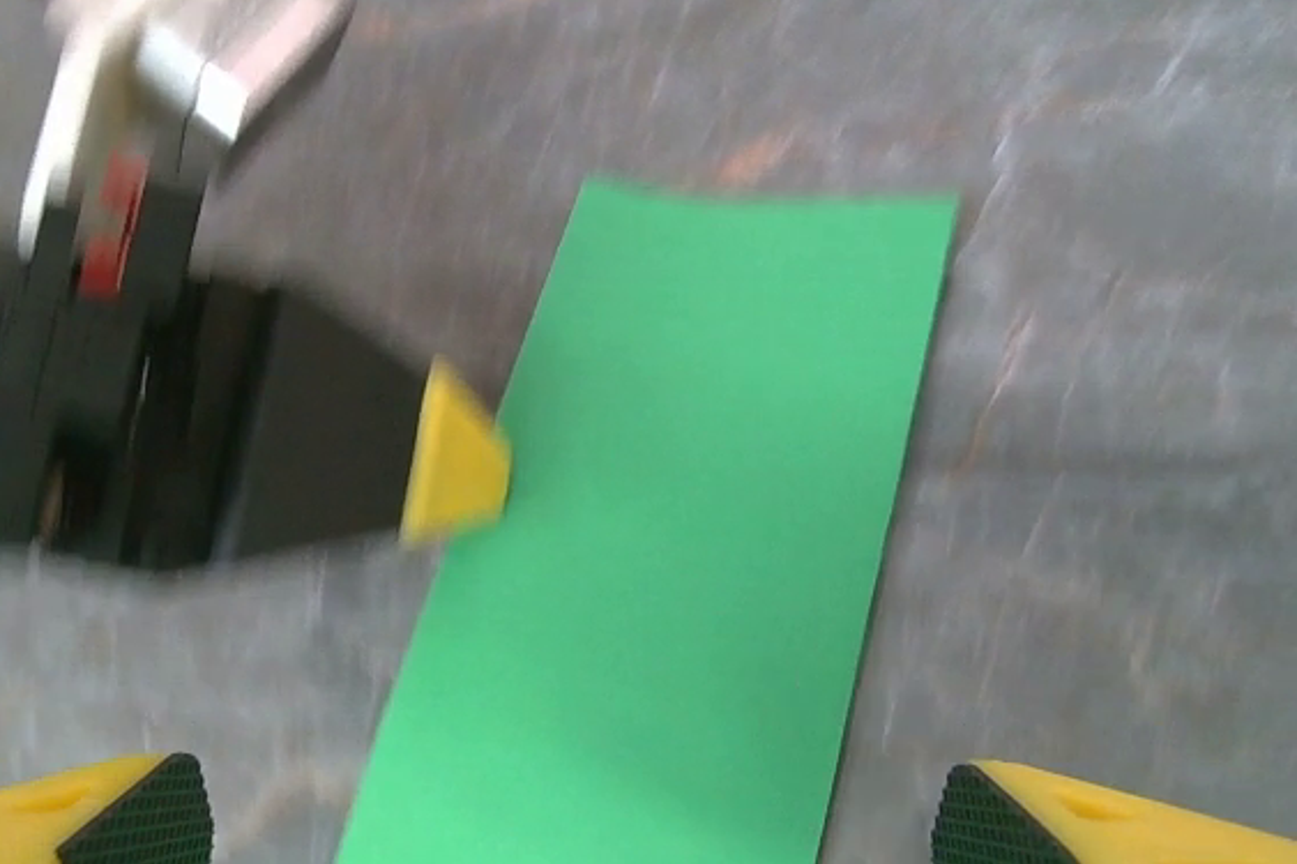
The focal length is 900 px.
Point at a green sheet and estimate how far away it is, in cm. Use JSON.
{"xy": [583, 842], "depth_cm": 19.0}
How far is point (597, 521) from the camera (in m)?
0.21
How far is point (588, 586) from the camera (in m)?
0.21
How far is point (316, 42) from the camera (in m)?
0.18
